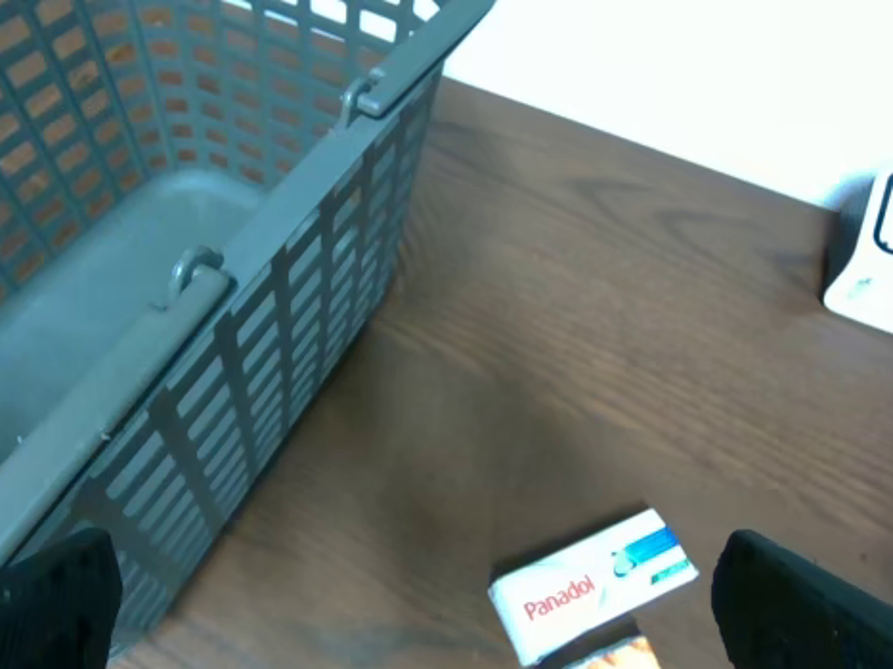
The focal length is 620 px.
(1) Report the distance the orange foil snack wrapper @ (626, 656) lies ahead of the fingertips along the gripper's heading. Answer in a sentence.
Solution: Depth-wise, along the approach, the orange foil snack wrapper @ (626, 656) lies in front of the fingers by 7.1 inches.
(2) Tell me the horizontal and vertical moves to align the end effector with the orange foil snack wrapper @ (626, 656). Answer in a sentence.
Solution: To point right at the orange foil snack wrapper @ (626, 656), I need to shift 5.0 inches to the right and 10.2 inches down.
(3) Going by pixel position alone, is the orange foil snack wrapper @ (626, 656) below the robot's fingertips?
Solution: Yes.
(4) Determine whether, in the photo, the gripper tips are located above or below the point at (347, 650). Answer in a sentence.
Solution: In the photo, the gripper tips are above the point at (347, 650).
